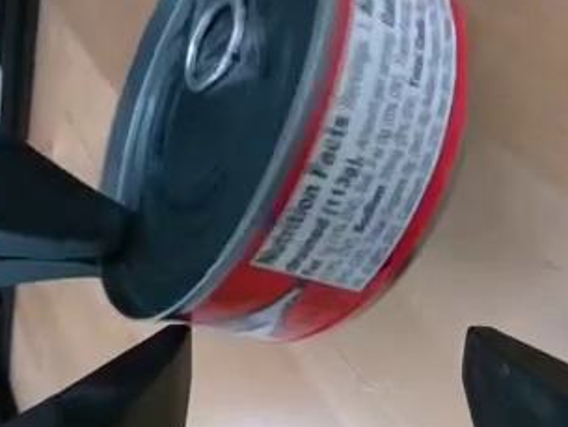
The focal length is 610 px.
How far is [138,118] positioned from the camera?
14.6cm

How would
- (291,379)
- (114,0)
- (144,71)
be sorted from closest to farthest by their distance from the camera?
(144,71) < (291,379) < (114,0)

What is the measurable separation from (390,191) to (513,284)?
0.04 m

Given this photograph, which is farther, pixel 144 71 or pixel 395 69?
pixel 144 71

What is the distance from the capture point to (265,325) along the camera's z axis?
4.53 inches

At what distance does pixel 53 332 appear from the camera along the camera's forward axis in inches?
17.01

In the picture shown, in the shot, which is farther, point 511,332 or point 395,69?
point 511,332

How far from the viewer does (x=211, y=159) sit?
0.379 ft

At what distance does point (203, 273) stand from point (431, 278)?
6.2 cm

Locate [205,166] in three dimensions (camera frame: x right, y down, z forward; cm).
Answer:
(-1.5, -0.9, 11.6)

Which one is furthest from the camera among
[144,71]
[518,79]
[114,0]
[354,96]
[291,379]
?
[114,0]

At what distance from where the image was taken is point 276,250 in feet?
0.33

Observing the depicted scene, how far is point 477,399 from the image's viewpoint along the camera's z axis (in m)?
0.10

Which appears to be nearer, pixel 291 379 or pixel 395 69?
pixel 395 69

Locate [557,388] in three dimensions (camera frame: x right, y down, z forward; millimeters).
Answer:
(35, 22, 76)

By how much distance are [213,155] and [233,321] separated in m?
0.03

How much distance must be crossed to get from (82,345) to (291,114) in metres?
0.33

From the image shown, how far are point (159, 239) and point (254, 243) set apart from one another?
35mm

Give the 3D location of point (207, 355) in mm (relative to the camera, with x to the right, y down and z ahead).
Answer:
(-30, 56, 236)

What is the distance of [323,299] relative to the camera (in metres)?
0.11

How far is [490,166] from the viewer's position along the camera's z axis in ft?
0.42

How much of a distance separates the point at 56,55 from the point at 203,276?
33.4 centimetres

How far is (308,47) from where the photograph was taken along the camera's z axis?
0.09m
